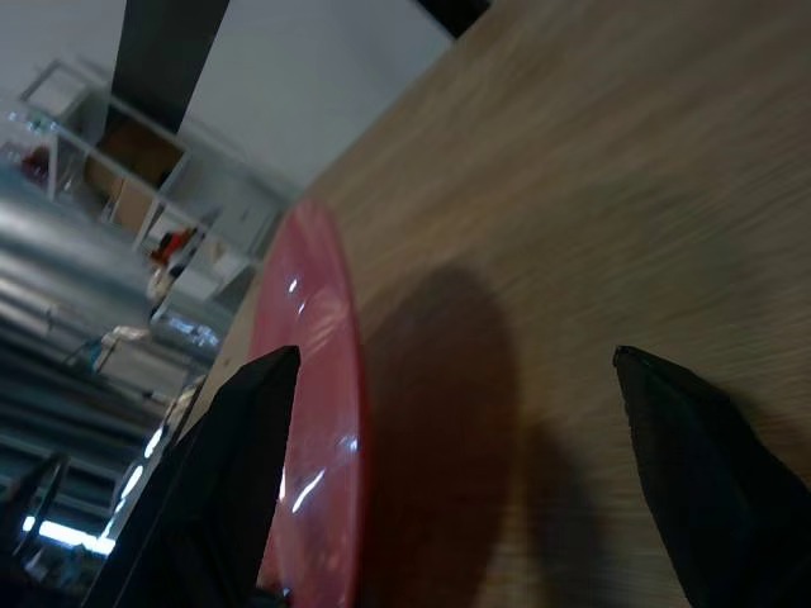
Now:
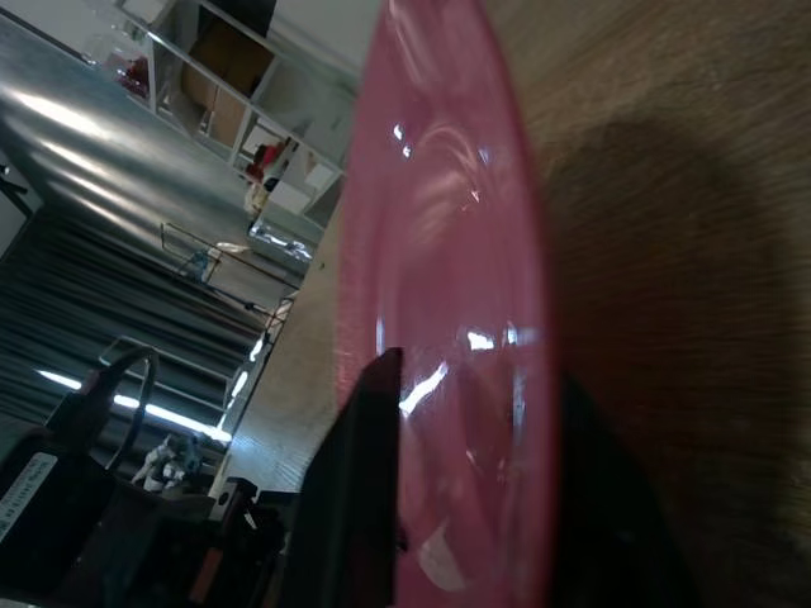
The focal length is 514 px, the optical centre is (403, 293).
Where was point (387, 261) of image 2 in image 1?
hidden
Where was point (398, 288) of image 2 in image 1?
hidden
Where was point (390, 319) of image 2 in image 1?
hidden
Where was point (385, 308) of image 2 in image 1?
hidden
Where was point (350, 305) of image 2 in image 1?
hidden
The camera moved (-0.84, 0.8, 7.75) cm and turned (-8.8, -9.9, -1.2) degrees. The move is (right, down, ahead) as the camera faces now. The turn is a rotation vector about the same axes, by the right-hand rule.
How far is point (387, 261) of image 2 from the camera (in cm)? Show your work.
Same point in image 1: hidden, so can't triangulate
Depth by eye ≈ 20.7 cm
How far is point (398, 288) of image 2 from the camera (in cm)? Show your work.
Same point in image 1: hidden, so can't triangulate
Depth by eye ≈ 19.8 cm
